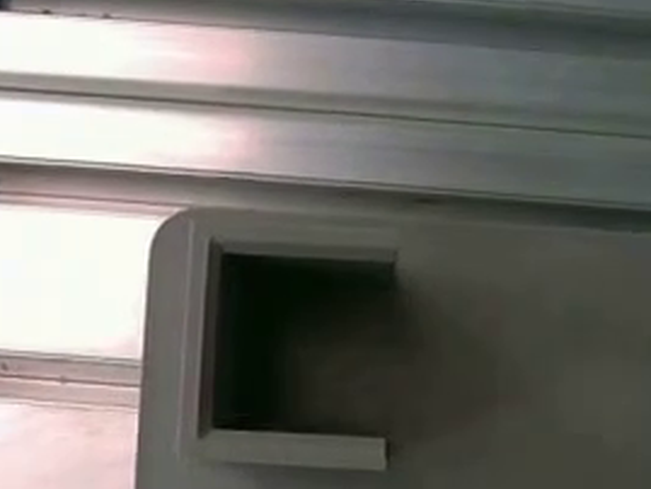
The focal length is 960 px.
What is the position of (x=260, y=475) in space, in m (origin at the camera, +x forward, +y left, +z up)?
(0.185, 0.013, -0.045)

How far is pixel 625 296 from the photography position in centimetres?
19.1

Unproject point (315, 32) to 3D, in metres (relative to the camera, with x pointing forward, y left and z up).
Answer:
(0.209, 0.002, 0.044)

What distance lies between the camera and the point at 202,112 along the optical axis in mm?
205

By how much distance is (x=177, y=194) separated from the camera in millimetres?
204

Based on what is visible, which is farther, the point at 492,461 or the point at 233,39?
the point at 233,39

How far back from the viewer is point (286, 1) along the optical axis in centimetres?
21.0

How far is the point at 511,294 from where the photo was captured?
191 millimetres

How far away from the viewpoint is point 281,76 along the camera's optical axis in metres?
0.207

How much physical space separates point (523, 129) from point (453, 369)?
52 mm

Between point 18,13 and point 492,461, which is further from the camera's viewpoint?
point 18,13

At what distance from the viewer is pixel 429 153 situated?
203 mm

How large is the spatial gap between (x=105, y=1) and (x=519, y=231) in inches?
3.91

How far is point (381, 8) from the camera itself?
20.9 cm

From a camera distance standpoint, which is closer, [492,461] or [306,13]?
[492,461]

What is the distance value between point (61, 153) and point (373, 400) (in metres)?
0.083

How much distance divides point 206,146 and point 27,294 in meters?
0.048

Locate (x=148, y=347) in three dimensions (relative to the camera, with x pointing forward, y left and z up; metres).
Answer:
(0.192, 0.035, -0.021)

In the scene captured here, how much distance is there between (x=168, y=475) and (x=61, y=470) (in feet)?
0.081

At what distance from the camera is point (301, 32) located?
209mm

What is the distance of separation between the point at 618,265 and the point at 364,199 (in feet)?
0.174
